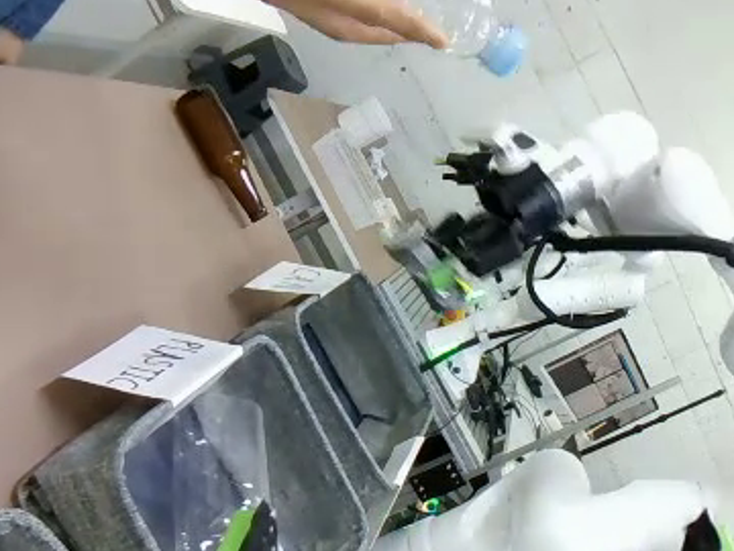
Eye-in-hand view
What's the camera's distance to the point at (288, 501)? Approximately 2.3 feet.
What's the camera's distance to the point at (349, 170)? Approximately 7.4 feet.
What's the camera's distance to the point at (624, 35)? Approximately 10.7 feet.
